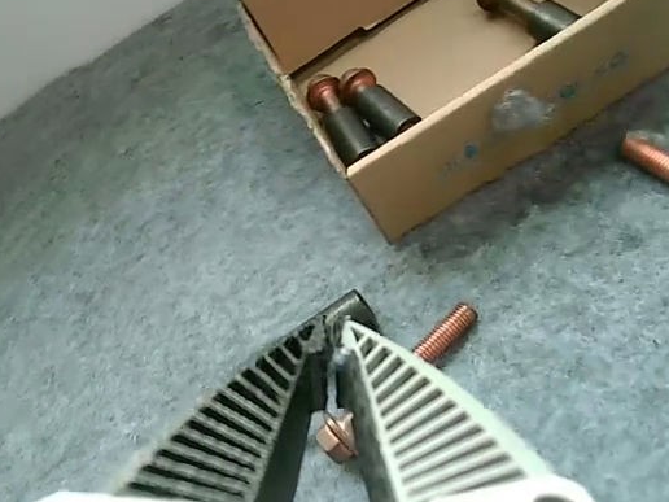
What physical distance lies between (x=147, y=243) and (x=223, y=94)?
105 millimetres

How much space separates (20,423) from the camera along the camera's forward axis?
0.293 m

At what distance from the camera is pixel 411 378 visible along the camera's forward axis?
109 mm

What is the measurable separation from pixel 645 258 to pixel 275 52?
21.4cm

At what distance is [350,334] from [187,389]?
16.4cm

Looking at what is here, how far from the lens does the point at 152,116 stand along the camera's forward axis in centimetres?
37.8

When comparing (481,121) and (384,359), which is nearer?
(384,359)

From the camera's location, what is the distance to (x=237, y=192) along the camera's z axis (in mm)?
311

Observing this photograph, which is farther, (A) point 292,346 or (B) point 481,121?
(B) point 481,121

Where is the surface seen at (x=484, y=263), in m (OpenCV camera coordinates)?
(0.060, 0.005, 0.232)

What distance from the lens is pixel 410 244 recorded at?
0.250 metres

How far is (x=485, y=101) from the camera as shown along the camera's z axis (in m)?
0.212

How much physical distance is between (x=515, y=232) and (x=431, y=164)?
45 millimetres

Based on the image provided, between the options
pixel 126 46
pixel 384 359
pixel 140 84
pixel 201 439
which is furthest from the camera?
pixel 126 46

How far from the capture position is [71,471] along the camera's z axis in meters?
0.266

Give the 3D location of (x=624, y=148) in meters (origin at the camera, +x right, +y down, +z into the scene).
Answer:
(0.114, -0.040, 0.226)

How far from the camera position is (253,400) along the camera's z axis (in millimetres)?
103

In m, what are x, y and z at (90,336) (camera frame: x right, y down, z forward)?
(-0.123, 0.043, 0.303)

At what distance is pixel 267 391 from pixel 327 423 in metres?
0.110

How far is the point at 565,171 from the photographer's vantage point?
237 millimetres

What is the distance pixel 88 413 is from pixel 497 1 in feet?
0.909

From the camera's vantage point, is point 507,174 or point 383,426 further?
point 507,174

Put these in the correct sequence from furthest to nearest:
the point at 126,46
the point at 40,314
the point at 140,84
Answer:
the point at 126,46 → the point at 140,84 → the point at 40,314
